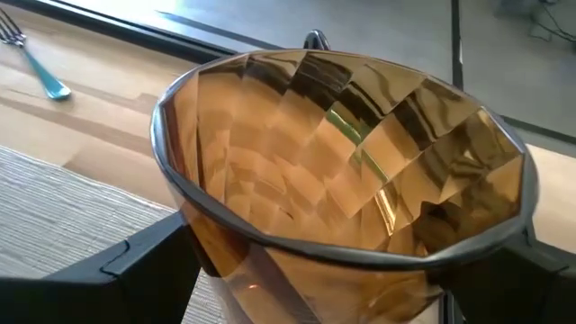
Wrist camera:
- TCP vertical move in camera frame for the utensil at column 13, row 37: Up
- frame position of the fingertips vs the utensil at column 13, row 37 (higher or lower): Lower
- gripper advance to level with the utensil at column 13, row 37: 271 millimeters
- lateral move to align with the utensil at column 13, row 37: 339 millimeters left
